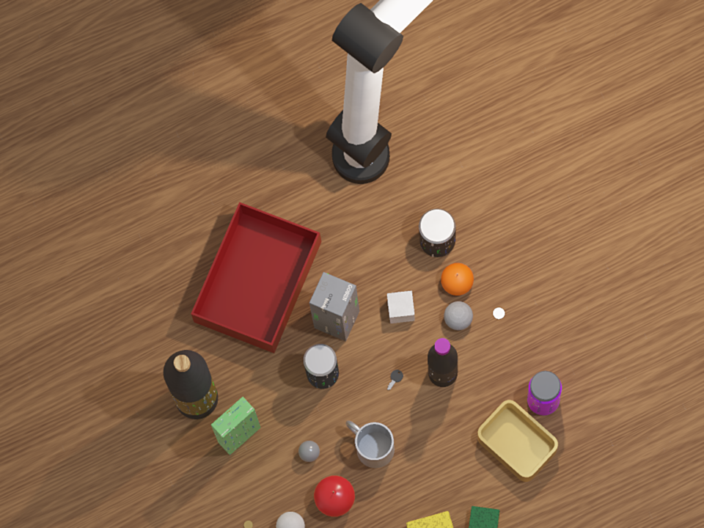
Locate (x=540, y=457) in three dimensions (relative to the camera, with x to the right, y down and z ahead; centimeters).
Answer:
(37.8, 38.8, 546.1)

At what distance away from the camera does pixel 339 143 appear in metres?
5.486

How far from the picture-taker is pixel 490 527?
5395 mm

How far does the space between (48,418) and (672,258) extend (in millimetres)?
1312

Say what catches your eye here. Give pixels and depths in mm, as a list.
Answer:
- cube [400,306]: 5507 mm
- ball [458,315]: 5489 mm

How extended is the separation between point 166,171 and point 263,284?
32.0cm

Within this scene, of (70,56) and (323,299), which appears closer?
(323,299)

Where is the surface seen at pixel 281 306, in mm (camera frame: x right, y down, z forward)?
(-144, 86, 5565)

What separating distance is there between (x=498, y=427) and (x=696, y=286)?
49.9cm

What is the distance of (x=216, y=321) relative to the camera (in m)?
5.561

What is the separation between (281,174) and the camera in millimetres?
5644

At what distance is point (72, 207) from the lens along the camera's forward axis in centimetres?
564.1

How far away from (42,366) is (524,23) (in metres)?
1.233

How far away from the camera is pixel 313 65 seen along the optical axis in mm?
5705

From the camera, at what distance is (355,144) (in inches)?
215.22

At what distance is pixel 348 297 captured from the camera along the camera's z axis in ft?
17.573
